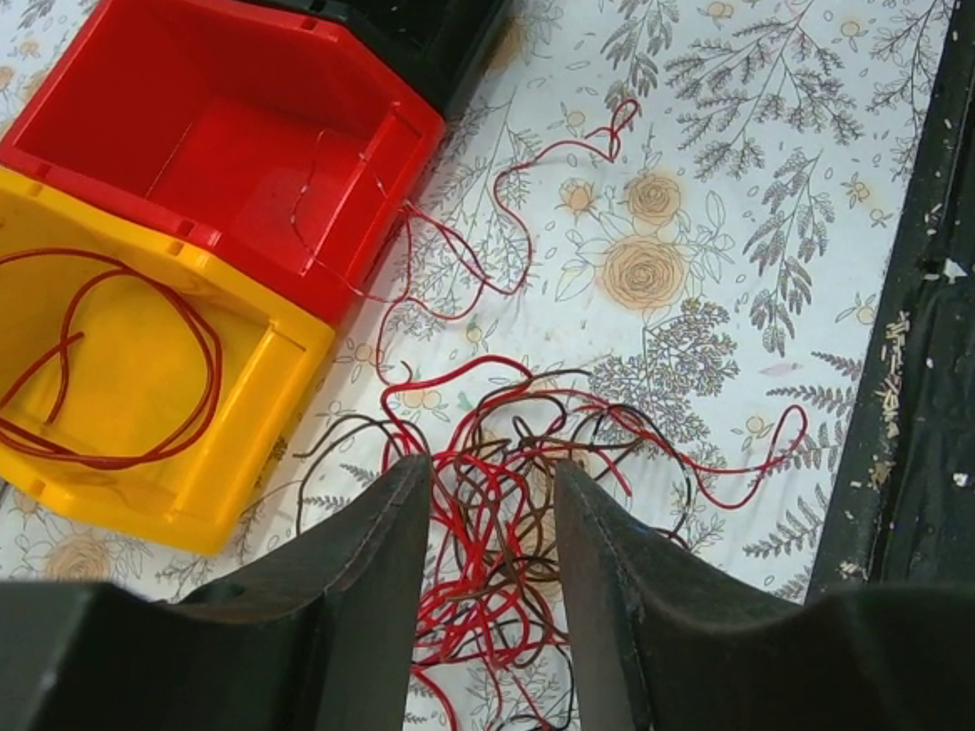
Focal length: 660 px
Prompt: Would the red plastic bin @ x=233, y=126 mostly fit inside a crop of the image's left half?
Response: Yes.

Prompt: Would a small pan to the right move the red plastic bin @ x=233, y=126 closer to the edge of the picture?
Response: Yes.

